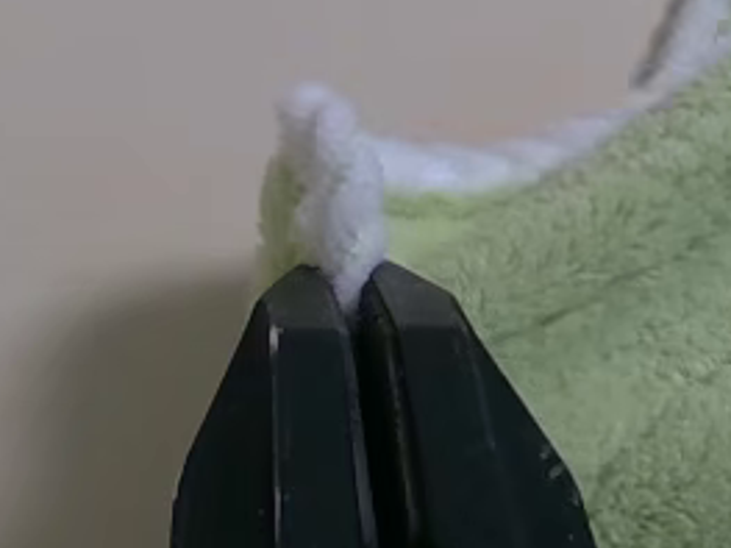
Input: Depth estimate for the spot at pixel x=237, y=507, please.
A) 3in B) 2in C) 6in
Output: A) 3in
Input: Distance of the spot at pixel x=554, y=527 from the lens in inches?
Output: 3in
Input: I need to know which is nearer the camera, the spot at pixel x=696, y=432 or the spot at pixel x=685, y=15.
A) the spot at pixel x=685, y=15 B) the spot at pixel x=696, y=432
Output: B) the spot at pixel x=696, y=432
Input: In terms of distance to the camera, which is greater: the spot at pixel x=379, y=304 or the spot at pixel x=132, y=82?
A) the spot at pixel x=379, y=304 B) the spot at pixel x=132, y=82
Output: B) the spot at pixel x=132, y=82
